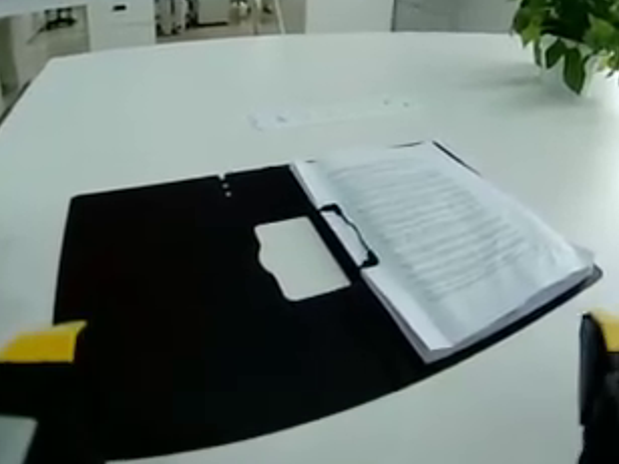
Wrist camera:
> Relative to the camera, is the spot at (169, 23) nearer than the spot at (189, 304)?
Nope.
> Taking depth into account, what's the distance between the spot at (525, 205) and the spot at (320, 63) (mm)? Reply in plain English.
Measured point to point, the spot at (525, 205) and the spot at (320, 63) are 602 millimetres apart.
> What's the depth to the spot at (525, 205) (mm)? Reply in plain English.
From where the picture was taken, the spot at (525, 205) is about 459 millimetres away.
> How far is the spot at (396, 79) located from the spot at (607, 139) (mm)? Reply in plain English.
Going straight from the spot at (396, 79) to the spot at (607, 139) covers 448 millimetres.
